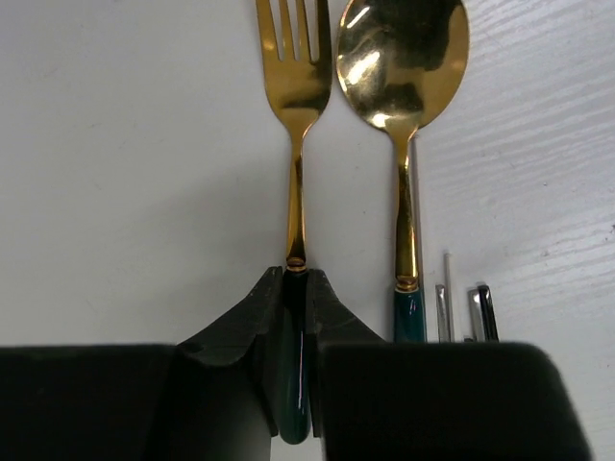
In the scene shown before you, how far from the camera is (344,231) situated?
0.143 m

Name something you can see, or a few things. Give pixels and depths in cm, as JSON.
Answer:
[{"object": "matching spoon", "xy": [403, 58], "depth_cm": 12.0}, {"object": "gold fork", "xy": [299, 96], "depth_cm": 12.9}, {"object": "white table", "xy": [126, 173], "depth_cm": 15.2}]

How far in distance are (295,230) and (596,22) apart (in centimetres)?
11.4

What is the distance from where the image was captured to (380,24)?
4.65 inches

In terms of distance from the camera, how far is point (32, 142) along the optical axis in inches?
6.11

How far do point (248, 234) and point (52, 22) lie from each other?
0.351ft

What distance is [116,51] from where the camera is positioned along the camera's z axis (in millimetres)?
138

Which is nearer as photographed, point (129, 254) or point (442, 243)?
point (442, 243)

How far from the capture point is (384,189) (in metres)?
0.136

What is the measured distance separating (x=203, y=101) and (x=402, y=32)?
0.073 m

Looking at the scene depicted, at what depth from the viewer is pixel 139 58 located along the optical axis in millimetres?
137

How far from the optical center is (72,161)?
155 millimetres

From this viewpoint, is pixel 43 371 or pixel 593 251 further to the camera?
pixel 593 251

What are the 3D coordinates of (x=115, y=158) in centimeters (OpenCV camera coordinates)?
(-7.9, -3.1, 15.1)

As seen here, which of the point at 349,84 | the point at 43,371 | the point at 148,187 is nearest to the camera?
the point at 43,371

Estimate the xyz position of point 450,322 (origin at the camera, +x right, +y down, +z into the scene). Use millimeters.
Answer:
(55, 34, 147)

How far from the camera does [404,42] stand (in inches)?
4.66

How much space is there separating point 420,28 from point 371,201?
5.8 cm
